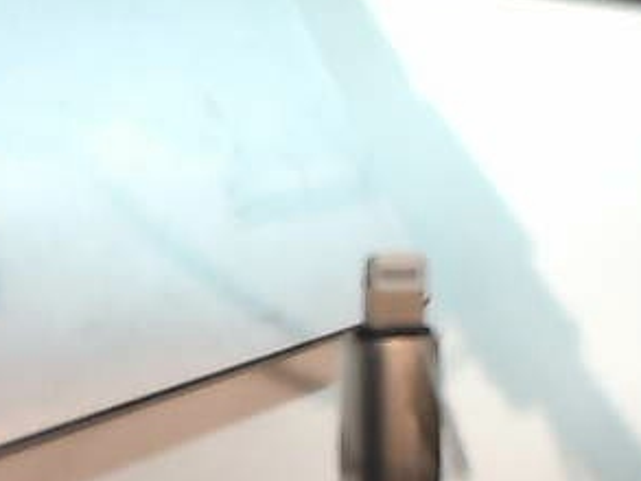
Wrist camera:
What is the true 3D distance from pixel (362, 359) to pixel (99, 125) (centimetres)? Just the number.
16.8
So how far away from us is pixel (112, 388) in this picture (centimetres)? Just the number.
22.0
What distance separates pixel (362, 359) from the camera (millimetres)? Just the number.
93
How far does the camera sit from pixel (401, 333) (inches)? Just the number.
3.7
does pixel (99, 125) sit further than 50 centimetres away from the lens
No
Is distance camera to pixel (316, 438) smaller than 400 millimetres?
Yes
